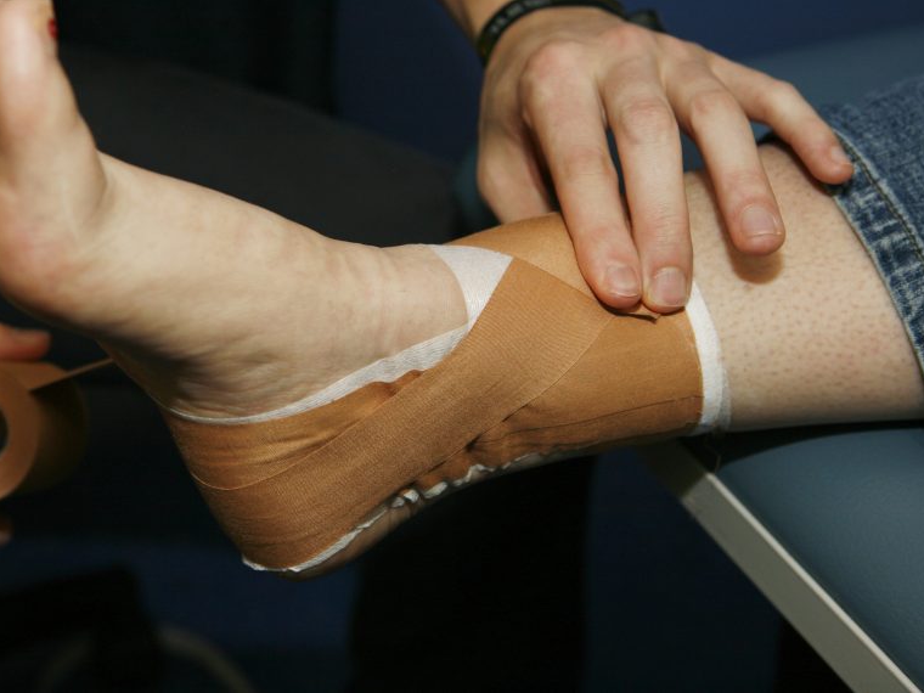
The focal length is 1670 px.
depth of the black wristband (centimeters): 61.5
